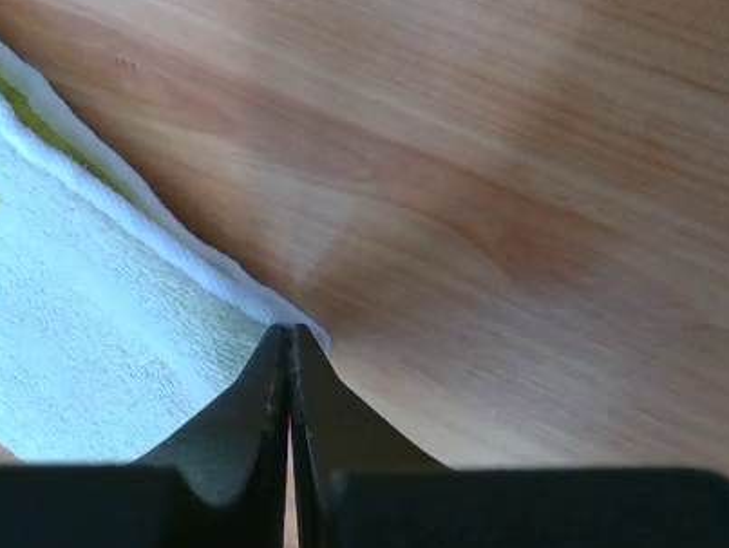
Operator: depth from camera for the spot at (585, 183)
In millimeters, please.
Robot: 106 mm
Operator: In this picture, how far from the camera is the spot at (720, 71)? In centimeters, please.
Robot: 9 cm
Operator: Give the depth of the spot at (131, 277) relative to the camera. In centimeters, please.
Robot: 14 cm
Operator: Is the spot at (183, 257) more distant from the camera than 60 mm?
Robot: Yes
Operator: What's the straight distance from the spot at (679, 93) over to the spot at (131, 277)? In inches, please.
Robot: 4 in
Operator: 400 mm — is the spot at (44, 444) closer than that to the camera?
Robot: Yes
